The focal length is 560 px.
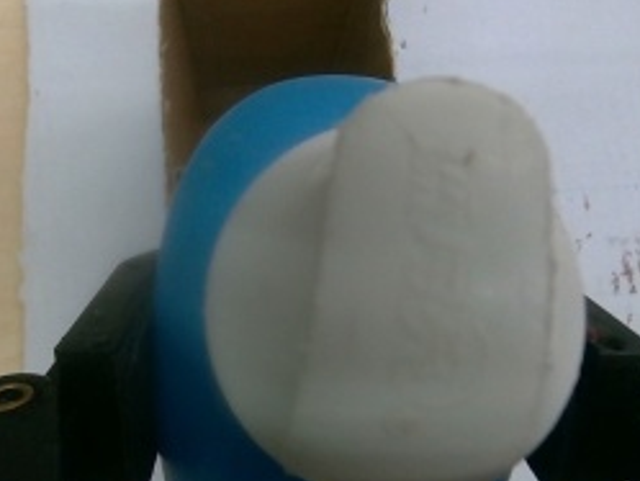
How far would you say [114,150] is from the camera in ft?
1.286

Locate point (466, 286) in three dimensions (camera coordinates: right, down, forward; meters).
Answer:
(0.015, 0.005, 0.058)

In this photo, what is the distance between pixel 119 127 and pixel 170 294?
13.91 inches

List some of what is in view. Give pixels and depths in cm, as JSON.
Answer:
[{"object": "white cap", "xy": [394, 317], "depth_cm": 5.8}]

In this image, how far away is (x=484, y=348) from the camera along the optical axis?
58mm

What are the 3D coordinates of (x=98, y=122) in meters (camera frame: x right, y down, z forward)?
(-0.160, -0.086, 0.394)

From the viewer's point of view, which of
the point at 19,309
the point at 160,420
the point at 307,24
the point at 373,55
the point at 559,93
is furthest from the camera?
the point at 559,93

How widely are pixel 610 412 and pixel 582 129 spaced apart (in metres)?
0.389

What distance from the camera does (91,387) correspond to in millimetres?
67

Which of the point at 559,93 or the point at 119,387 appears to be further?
the point at 559,93

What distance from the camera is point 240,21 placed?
0.306m

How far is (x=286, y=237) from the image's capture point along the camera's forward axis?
0.206 feet

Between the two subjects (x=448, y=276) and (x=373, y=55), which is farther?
(x=373, y=55)

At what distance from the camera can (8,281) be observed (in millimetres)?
386

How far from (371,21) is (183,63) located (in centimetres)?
10.2

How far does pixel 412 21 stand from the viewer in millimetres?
419

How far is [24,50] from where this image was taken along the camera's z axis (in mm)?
403

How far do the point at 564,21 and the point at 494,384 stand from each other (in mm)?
442
